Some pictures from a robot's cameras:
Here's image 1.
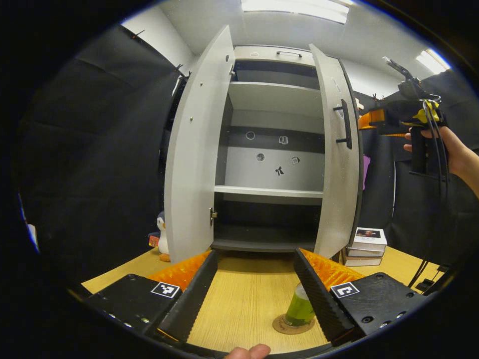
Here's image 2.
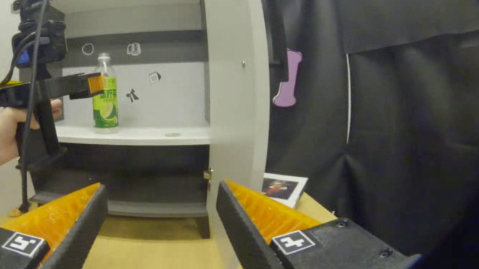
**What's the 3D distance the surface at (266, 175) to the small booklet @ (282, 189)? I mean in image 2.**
127 mm

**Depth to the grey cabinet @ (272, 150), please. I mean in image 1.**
706 mm

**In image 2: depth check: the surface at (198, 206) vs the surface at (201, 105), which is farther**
the surface at (201, 105)

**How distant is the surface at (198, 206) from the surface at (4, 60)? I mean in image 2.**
598 mm

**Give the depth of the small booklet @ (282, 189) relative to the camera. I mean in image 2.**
617 mm

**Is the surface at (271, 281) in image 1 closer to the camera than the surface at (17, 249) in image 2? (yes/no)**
no

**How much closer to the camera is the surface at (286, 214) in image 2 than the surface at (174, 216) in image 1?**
109 mm

